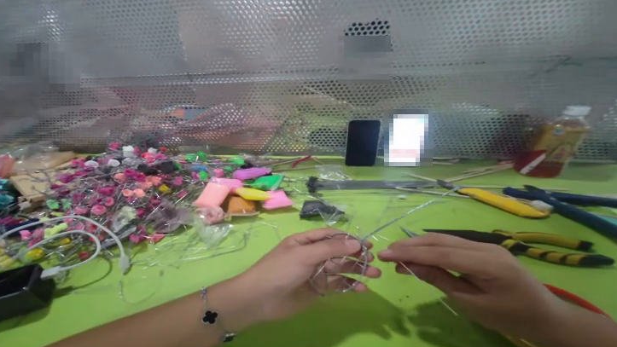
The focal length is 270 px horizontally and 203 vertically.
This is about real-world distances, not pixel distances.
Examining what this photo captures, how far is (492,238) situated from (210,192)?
1.473ft

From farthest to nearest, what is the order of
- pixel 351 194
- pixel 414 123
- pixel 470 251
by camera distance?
pixel 414 123, pixel 351 194, pixel 470 251

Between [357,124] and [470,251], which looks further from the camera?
[357,124]

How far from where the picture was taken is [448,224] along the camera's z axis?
0.477m

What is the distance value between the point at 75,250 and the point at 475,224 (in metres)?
0.630

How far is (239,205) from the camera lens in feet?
1.557

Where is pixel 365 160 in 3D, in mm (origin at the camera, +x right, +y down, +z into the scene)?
(132, -42, 679)

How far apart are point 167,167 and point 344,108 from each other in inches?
27.86

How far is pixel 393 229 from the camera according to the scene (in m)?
0.460

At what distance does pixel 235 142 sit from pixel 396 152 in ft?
1.570

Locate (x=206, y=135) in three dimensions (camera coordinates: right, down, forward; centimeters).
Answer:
(-32.5, -16.0, 81.2)

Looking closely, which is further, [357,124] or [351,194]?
[357,124]

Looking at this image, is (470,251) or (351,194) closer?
(470,251)

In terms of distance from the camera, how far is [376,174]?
0.656m

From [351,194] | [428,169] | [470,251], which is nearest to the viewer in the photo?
[470,251]

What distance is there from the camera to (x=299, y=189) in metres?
0.561

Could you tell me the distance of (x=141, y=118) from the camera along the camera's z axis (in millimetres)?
895

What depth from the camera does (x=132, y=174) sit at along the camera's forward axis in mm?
439

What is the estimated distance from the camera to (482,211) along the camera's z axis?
52.3 cm

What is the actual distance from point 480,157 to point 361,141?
0.314 m

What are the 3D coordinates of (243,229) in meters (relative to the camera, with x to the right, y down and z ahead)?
(-0.109, 0.124, 0.438)

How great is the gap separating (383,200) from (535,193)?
0.270 metres

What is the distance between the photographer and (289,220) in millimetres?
465
